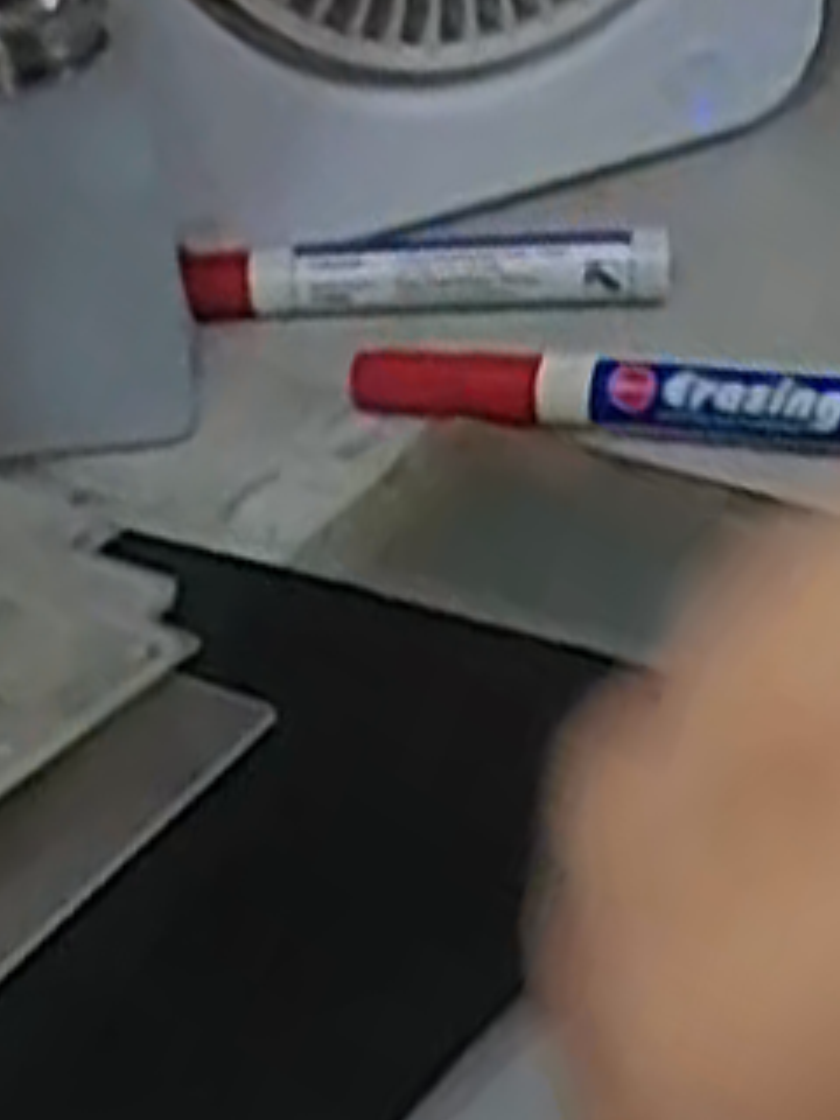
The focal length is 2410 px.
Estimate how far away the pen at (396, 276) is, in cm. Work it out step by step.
Opposite edges: (183, 285), (671, 263)
Real span parallel to the image plane ≈ 11.4 cm
Apparent span = sqrt((671 - 183)^2 + (285 - 263)^2) = 488 px
Distance = focal length * real span / apparent span = 2410 * 11.4 / 488 = 56.3 cm
